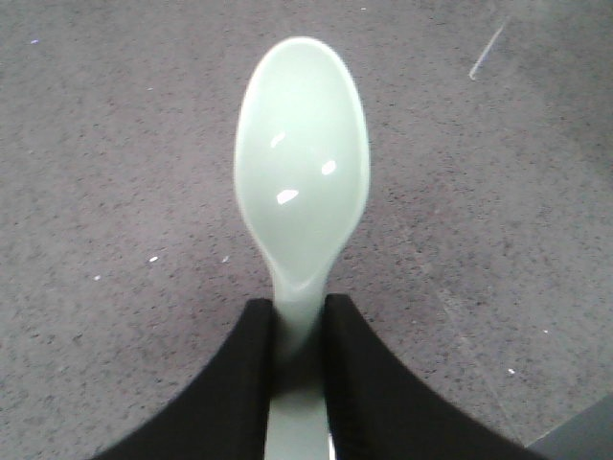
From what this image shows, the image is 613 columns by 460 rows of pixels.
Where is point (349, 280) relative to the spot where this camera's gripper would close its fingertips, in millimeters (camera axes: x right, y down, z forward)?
(45, 31, 287)

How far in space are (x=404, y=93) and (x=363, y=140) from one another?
1.293 ft

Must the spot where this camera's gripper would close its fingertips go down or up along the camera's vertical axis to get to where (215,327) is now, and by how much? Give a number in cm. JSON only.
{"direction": "down", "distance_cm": 6.6}

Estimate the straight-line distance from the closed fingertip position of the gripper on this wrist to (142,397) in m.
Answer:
0.29

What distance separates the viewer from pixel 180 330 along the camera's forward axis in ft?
1.25

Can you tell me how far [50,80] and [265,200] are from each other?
441 millimetres

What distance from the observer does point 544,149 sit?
46.8 centimetres

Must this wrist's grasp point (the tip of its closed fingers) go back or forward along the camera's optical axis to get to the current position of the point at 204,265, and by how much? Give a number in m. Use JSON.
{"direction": "forward", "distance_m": 0.283}

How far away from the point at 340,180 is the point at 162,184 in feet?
1.13

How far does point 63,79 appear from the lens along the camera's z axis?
469 millimetres

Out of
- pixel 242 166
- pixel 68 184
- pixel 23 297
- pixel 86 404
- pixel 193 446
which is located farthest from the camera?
pixel 68 184

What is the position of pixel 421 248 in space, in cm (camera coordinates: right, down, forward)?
(11.2, 3.5, 42.2)

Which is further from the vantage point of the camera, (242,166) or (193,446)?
(242,166)

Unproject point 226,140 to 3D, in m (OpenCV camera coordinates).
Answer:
(-0.066, -0.066, 0.452)

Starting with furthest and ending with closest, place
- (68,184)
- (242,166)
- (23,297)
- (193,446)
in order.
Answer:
(68,184), (23,297), (242,166), (193,446)

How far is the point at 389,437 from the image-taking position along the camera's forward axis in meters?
0.06

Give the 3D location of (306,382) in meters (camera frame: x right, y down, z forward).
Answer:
(0.002, 0.042, 0.114)

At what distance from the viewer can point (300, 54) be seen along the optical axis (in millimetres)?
109

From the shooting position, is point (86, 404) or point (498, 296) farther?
point (498, 296)

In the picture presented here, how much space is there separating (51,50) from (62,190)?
161 millimetres

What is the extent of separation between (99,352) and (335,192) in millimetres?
328

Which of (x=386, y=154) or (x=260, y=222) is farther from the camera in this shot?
(x=386, y=154)

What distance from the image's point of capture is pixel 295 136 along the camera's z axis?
0.363 feet

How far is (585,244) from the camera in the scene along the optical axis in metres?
0.43

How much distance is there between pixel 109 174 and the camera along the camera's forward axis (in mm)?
430

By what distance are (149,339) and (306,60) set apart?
0.33 m

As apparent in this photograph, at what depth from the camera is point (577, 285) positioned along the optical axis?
0.42m
